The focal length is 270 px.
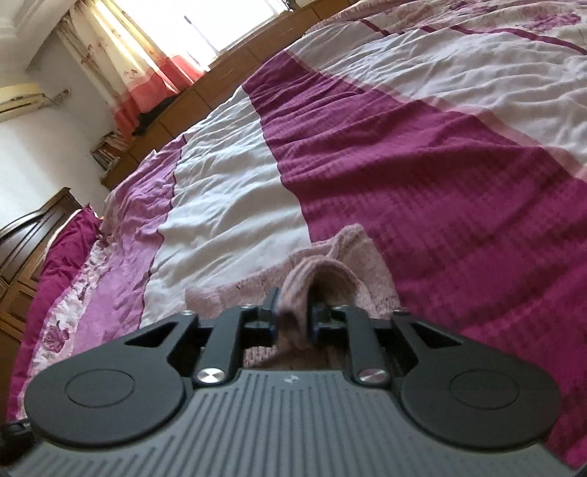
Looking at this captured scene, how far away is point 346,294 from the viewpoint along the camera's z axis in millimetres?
132

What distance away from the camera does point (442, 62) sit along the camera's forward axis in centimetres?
27.3

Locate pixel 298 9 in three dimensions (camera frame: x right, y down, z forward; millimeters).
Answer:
(44, -1762, 1678)

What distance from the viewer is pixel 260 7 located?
199.8cm

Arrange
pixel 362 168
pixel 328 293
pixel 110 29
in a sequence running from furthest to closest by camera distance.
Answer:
1. pixel 110 29
2. pixel 362 168
3. pixel 328 293

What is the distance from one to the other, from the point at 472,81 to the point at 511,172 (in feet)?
0.50

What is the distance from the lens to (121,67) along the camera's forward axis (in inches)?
68.70

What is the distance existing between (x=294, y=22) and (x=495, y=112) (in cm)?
220.1

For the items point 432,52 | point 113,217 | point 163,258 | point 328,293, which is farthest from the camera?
point 113,217

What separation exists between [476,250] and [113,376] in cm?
16.7

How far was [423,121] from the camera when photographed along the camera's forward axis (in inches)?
9.20

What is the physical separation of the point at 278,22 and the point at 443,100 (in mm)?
2131

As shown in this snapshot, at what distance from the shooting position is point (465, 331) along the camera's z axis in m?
0.11

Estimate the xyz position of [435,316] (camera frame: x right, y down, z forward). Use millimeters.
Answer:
(74, 46, 124)

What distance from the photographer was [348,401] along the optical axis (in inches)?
1.89

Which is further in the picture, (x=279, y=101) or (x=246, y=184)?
(x=279, y=101)

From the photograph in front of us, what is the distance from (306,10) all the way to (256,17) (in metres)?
0.67

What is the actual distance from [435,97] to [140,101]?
7.885 feet

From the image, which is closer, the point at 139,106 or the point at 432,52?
the point at 432,52

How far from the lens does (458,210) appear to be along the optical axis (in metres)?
0.15

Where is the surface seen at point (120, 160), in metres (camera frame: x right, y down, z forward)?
(-1.520, -0.609, 2.026)

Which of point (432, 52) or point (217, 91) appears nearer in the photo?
point (432, 52)

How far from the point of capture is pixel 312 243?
0.22 m
